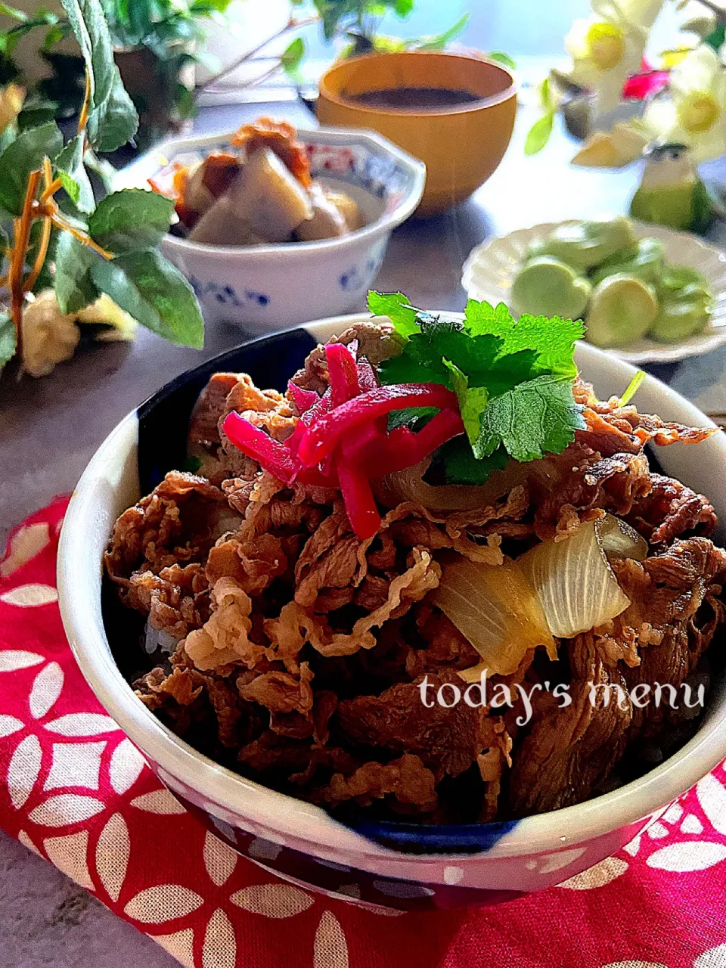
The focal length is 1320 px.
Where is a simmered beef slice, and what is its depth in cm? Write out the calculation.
Position in the image: (571, 736)
Edge pixels: (521, 816), (606, 667)
Size in the image = √((606 - 521)² + (816 - 667)²) = 172 px
True size ≈ 3.7 cm
Distance = focal length · true size / size in the image = 1320 · 3.7 / 172 = 28.4 cm
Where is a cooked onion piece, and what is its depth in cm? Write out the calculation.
Position in the image: (581, 576)
Edge pixels: (549, 626), (617, 519)
Size in the image = √((617 - 549)² + (626 - 519)²) = 127 px
True size ≈ 2.8 cm
Distance = focal length · true size / size in the image = 1320 · 2.8 / 127 = 29.1 cm
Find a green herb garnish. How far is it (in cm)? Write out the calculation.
Position in the image: (490, 380)
Edge pixels: (370, 294), (573, 439)
Size in the image = √((573 - 370)² + (439 - 294)²) = 249 px
True size ≈ 5.6 cm
Distance = focal length · true size / size in the image = 1320 · 5.6 / 249 = 29.7 cm
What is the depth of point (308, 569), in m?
0.286
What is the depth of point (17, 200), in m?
0.435
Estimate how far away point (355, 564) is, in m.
0.282
